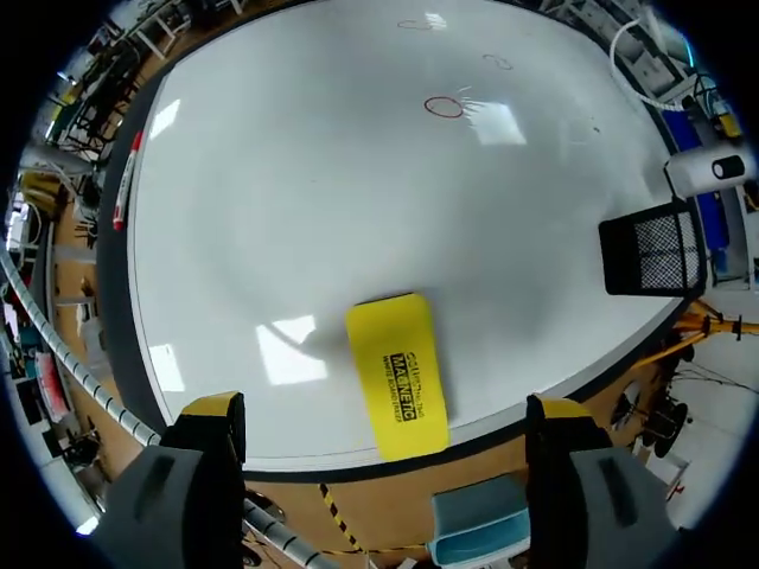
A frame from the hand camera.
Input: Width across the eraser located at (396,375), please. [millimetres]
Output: The physical width of the eraser located at (396,375) comes out to 47 mm.
